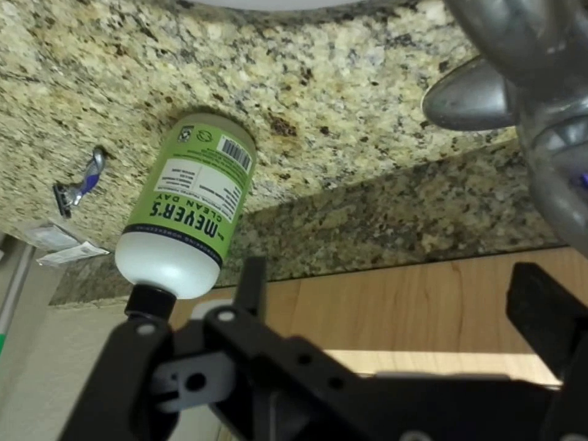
How far from the camera would you say the point at (551, 286) is (cm)? -> Approx. 13.5 cm.
How far from the camera would you say the point at (421, 372) is (cm)? -> Approx. 25.8 cm.
How far from the camera would you say the point at (498, 236) is (cm)? -> Approx. 25.5 cm.
How far from the camera would you say the point at (87, 322) is (cm)? -> Approx. 63.8 cm.
How far from the camera would you say the point at (13, 180) is (cm)? -> Approx. 50.6 cm.
How far from the camera would you say the point at (20, 410) is (cm)? -> Approx. 64.3 cm.
How much distance separates the camera from the point at (84, 259) (cm)? -> Approx. 69.2 cm.
How far apart, point to point, are the point at (13, 180) and the point at (20, 410) (cm)? -> Approx. 34.8 cm.
